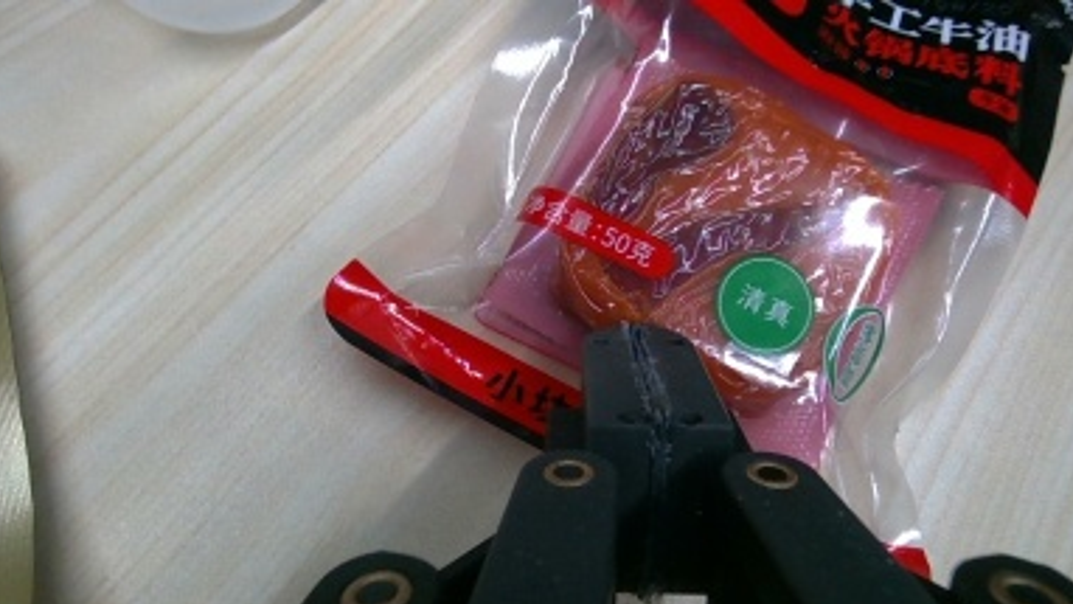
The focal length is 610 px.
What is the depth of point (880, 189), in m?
0.120
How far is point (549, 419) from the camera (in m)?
0.087
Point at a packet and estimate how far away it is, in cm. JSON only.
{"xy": [745, 175], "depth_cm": 11.8}
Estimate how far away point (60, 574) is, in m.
0.102
